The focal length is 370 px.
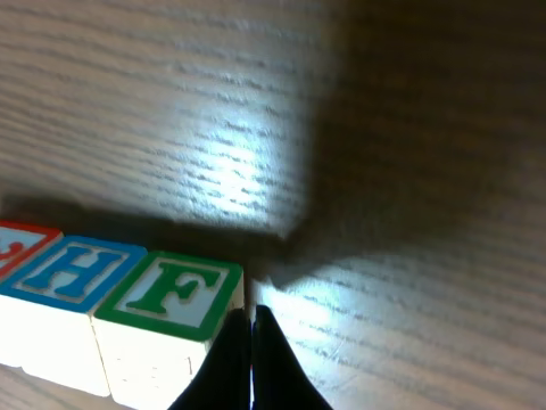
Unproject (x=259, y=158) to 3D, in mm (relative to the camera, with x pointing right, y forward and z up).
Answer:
(-3, 88, 11)

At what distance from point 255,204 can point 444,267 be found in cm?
4.8

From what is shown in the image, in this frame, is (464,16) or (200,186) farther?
(200,186)

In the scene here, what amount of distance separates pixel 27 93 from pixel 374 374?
0.13m

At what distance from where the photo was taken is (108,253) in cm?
10.7

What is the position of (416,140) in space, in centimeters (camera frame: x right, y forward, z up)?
(3.0, 7.9, 1.3)

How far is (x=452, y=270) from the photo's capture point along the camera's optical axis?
0.09m

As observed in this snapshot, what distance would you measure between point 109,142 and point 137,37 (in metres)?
0.03

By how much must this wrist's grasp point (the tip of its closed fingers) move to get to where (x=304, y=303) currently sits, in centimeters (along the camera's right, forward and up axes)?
(1.6, 1.0, 0.7)

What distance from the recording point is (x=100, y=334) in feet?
0.29

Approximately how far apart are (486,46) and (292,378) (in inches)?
2.71

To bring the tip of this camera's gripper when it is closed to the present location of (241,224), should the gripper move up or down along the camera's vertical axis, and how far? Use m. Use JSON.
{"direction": "up", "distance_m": 0.029}

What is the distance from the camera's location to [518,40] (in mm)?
68

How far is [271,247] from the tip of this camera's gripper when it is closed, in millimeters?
24

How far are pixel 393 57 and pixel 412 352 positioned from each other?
0.253 feet

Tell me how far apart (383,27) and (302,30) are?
16 mm

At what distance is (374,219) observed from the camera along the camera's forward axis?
89mm

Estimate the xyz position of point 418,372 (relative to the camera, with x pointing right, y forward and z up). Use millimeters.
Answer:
(41, 107, -47)

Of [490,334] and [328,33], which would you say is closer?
[328,33]

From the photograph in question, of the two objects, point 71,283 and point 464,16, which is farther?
point 71,283

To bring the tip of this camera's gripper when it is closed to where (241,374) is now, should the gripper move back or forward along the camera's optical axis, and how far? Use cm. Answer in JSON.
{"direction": "back", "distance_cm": 2.1}

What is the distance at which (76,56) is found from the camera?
87 millimetres

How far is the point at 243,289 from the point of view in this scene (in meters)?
0.11

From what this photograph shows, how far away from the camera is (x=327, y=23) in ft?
0.24

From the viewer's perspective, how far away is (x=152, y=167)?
0.316 feet
